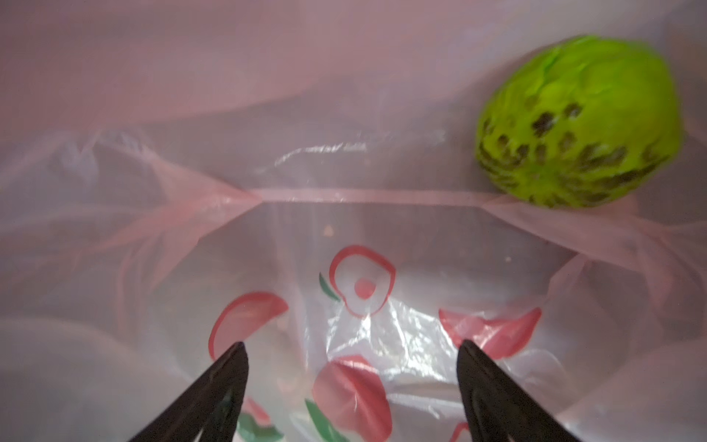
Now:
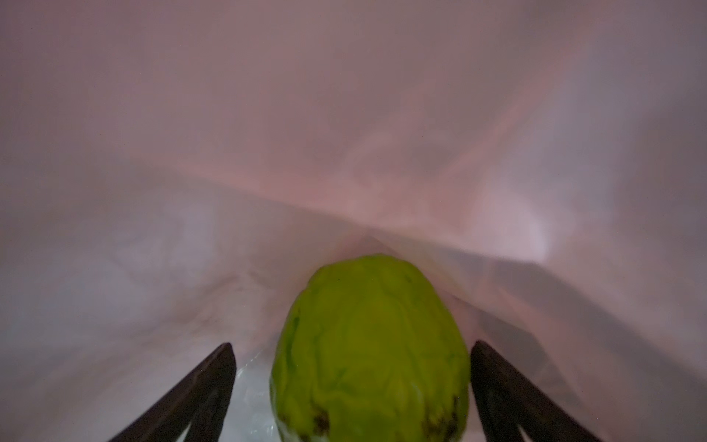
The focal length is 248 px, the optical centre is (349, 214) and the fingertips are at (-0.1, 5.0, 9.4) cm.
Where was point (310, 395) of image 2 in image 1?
[570, 94]
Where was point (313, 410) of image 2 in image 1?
[570, 101]
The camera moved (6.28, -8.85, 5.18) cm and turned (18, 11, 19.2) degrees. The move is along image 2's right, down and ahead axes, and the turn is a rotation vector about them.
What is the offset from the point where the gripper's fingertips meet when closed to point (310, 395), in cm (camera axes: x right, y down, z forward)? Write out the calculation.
Match in image 1: (570, 94)
Lens distortion: small
With the camera's turn undone = (570, 94) rotated by (-18, -11, -19.2) degrees = (451, 144)
Disparity in y = 144 - 395 = -251 px
Pixels from centre = 144 - 214 = -70 px
Depth = (focal length * move down - pixels from centre * move ahead) / disparity = (248 * (-8.85) - (-70) * 5.18) / (-251) = (-2194.8 - (-362.6)) / (-251) = -1832.2 / (-251) = 7.3 cm
Right of the camera ~ -1.2 cm
Down from the camera ~ 5.0 cm
Offset = (right, down, depth) - fingertips = (-1.2, 5.0, 7.3) - (-0.1, 5.0, 9.4) = (-1.1, 0.0, -2.1) cm
Would closing now pinch that exact spot? maybe
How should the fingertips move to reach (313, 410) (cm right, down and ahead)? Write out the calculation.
Match in image 1: (570, 101)
Lens distortion: small
With the camera's turn undone = (570, 101) rotated by (-18, -11, -19.2) degrees = (453, 148)
Disparity in y = 148 - 410 = -262 px
Pixels from centre = 148 - 214 = -66 px
Depth = (focal length * move down - pixels from centre * move ahead) / disparity = (248 * (-8.85) - (-66) * 5.18) / (-262) = (-2194.8 - (-341.88)) / (-262) = -1852.92 / (-262) = 7.1 cm
Right of the camera ~ -1.0 cm
Down from the camera ~ 5.2 cm
Offset = (right, down, depth) - fingertips = (-1.0, 5.2, 7.1) - (-0.1, 5.0, 9.4) = (-0.9, 0.2, -2.3) cm
Would closing now pinch that exact spot? yes
